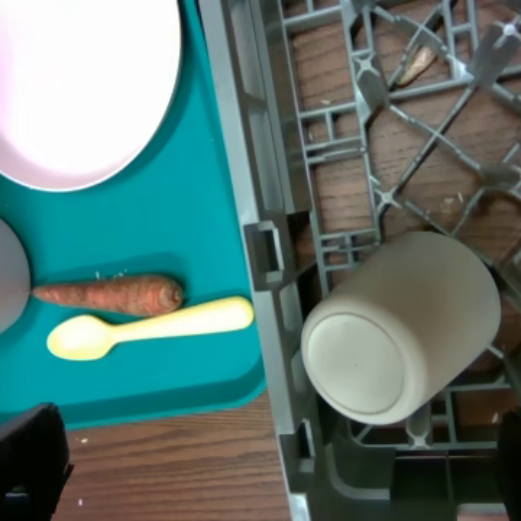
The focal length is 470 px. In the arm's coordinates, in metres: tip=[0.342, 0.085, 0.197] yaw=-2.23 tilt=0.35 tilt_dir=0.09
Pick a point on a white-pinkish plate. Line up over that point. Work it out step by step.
White-pinkish plate: at (57, 67)
Going straight down, the gripper lands at: (338, 308)
Offset right in the image ≈ -0.209 m
Offset up in the image ≈ 0.124 m
Image right, in the arm's axes = (cos(yaw), sin(yaw)) = (cos(-2.23), sin(-2.23)) = (-0.612, -0.790)
Image up, in the arm's axes = (-sin(yaw), cos(yaw)) = (0.790, -0.612)
Move = offset right × image right + offset up × image up = -0.209 × (-0.612, -0.790) + 0.124 × (0.790, -0.612) = (0.226, 0.089) m
Goal = tip + move = (0.342, 0.085) + (0.226, 0.089) = (0.568, 0.174) m
Length of the move = √(0.226² + 0.089²) = 0.243 m
Lined up to begin with (within 0.02 m)? 0.243 ≥ 0.02, so no
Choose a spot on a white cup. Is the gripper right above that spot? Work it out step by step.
White cup: at (401, 327)
Going straight down, the gripper lands at: (338, 308)
Offset right in the image ≈ 0.024 m
Offset up in the image ≈ -0.004 m
Image right, in the arm's axes = (cos(yaw), sin(yaw)) = (cos(-2.23), sin(-2.23)) = (-0.612, -0.790)
Image up, in the arm's axes = (-sin(yaw), cos(yaw)) = (0.790, -0.612)
Move = offset right × image right + offset up × image up = 0.024 × (-0.612, -0.790) + (-0.004) × (0.790, -0.612) = (-0.018, -0.017) m
Goal = tip + move = (0.342, 0.085) + (-0.018, -0.017) = (0.324, 0.068) m
Length of the move = √((-0.018)² + (-0.017)²) = 0.025 m
Lined up (within 0.02 m)? 0.025 ≥ 0.02, so no
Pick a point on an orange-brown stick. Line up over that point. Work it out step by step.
Orange-brown stick: at (146, 295)
Going straight down, the gripper lands at: (338, 308)
Offset right in the image ≈ -0.134 m
Offset up in the image ≈ -0.026 m (as if seen from straight overhead; perspective puts the point's pixel above the landing spot)
Image right, in the arm's axes = (cos(yaw), sin(yaw)) = (cos(-2.23), sin(-2.23)) = (-0.612, -0.790)
Image up, in the arm's axes = (-sin(yaw), cos(yaw)) = (0.790, -0.612)
Move = offset right × image right + offset up × image up = -0.134 × (-0.612, -0.790) + (-0.026) × (0.790, -0.612) = (0.061, 0.122) m
Goal = tip + move = (0.342, 0.085) + (0.061, 0.122) = (0.403, 0.207) m
Length of the move = √(0.061² + 0.122²) = 0.136 m
Lined up to begin with (within 0.02 m)? 0.136 ≥ 0.02, so no
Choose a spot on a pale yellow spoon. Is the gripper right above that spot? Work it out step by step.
Pale yellow spoon: at (86, 337)
Going straight down, the gripper lands at: (338, 308)
Offset right in the image ≈ -0.192 m
Offset up in the image ≈ -0.063 m
Image right, in the arm's axes = (cos(yaw), sin(yaw)) = (cos(-2.23), sin(-2.23)) = (-0.612, -0.790)
Image up, in the arm's axes = (-sin(yaw), cos(yaw)) = (0.790, -0.612)
Move = offset right × image right + offset up × image up = -0.192 × (-0.612, -0.790) + (-0.063) × (0.790, -0.612) = (0.068, 0.190) m
Goal = tip + move = (0.342, 0.085) + (0.068, 0.190) = (0.410, 0.275) m
Length of the move = √(0.068² + 0.190²) = 0.202 m
Lined up (within 0.02 m)? 0.202 ≥ 0.02, so no
